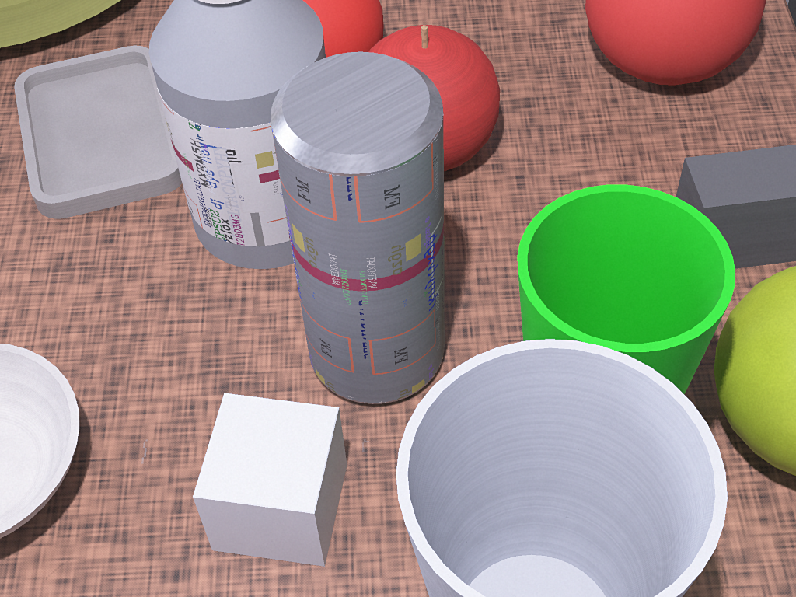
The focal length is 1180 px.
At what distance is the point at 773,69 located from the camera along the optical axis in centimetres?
55.5

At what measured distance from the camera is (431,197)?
37.1 cm

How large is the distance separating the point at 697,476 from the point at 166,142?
311 millimetres

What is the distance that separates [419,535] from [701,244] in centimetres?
13.7

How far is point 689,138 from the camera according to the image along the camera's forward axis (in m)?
0.53

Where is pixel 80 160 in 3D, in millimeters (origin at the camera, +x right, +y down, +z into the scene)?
(-143, -62, 530)

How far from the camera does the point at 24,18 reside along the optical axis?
0.58 metres

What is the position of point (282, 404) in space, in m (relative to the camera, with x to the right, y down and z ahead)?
(-0.040, 0.036, 0.404)

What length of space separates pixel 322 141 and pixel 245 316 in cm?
14.6

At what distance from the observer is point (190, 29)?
413mm

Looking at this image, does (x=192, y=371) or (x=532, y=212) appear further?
(x=532, y=212)

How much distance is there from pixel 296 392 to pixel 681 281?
6.10 inches

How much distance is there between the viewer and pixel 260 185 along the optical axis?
45.2cm

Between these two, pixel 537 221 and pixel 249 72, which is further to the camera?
pixel 249 72

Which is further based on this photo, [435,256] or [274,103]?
[435,256]

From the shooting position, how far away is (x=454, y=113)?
48.1cm

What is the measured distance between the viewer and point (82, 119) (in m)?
0.55
